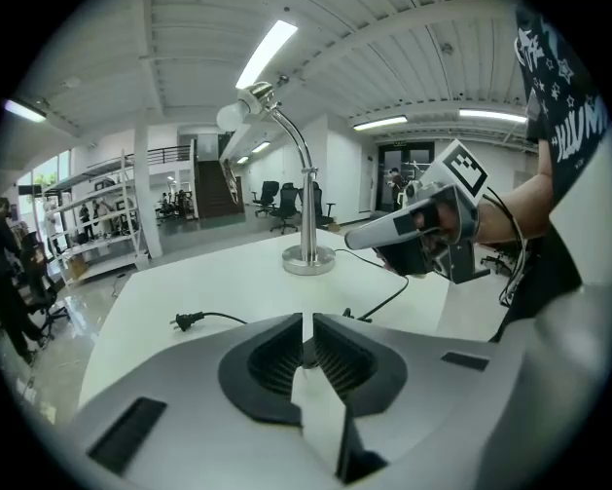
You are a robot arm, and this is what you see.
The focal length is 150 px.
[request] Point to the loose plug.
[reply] 182,320
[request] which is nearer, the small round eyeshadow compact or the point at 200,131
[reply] There isn't a small round eyeshadow compact in this view.
